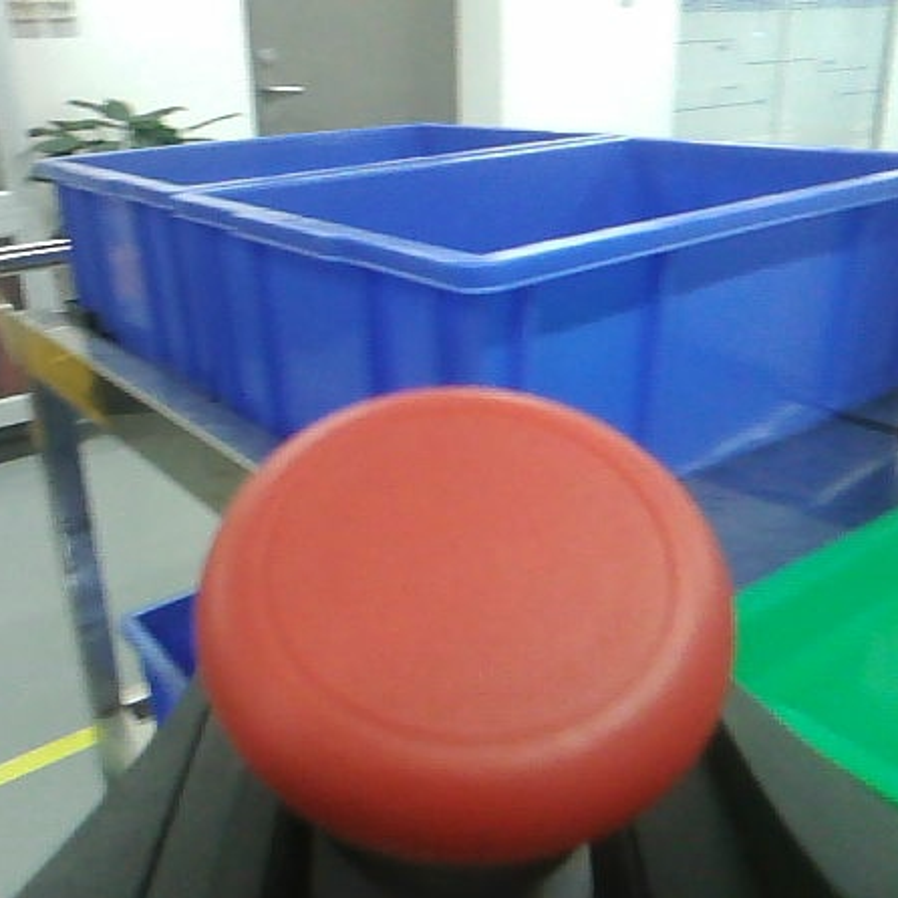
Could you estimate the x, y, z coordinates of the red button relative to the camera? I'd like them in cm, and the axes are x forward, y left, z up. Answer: (7.4, -0.2, -1.2)
